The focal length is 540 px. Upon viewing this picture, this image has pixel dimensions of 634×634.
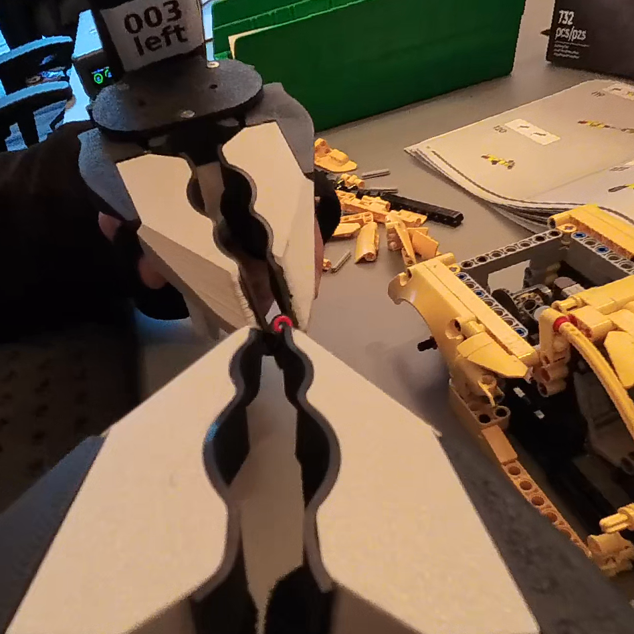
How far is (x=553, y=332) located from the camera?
0.685 feet

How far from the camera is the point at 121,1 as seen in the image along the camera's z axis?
8.84 inches

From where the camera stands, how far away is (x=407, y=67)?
0.568m

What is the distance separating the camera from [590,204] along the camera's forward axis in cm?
30.1

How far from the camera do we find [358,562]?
0.069m

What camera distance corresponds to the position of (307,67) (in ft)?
1.766

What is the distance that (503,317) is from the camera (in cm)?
24.7
